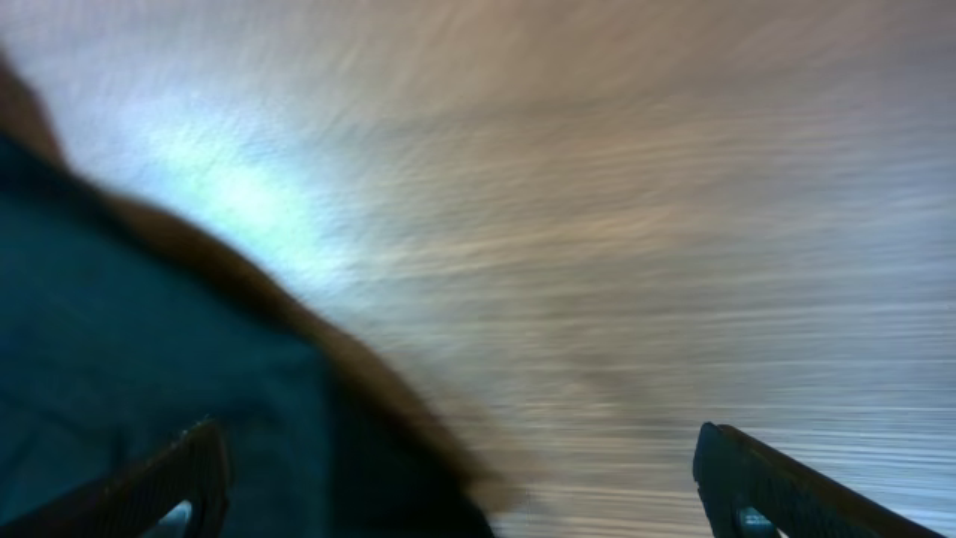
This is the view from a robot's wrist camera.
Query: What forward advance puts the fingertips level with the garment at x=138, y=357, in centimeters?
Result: 11.3 cm from the fingertips.
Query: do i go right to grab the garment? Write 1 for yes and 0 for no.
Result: 0
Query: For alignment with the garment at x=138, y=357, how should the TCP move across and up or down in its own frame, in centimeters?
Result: Move 15.7 cm left and 6.0 cm down.
